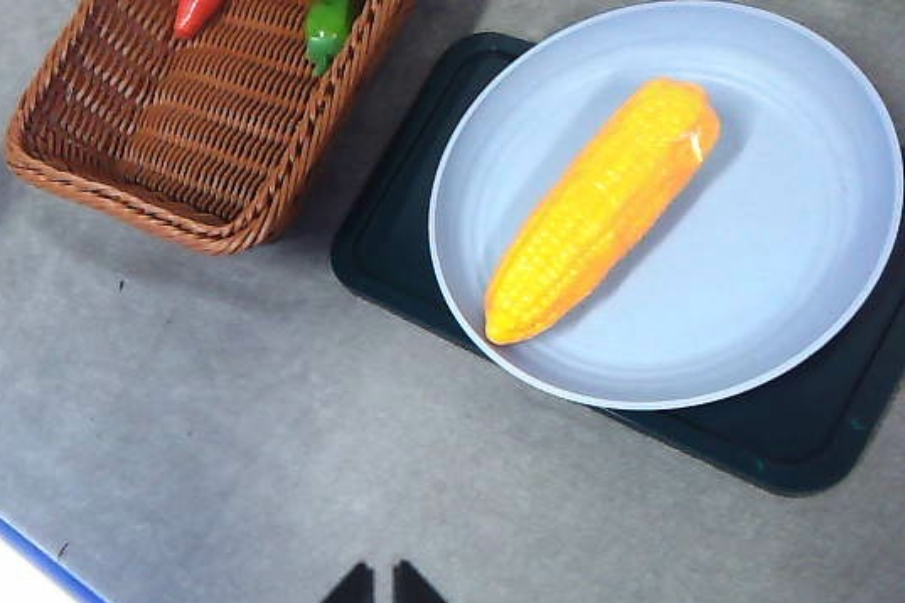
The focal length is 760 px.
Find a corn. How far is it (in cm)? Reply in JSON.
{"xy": [597, 209], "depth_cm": 32.7}
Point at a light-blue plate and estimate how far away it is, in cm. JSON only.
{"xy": [823, 287], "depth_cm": 32.2}
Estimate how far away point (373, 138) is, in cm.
43.4
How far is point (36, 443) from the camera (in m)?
0.45
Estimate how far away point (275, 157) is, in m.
0.43
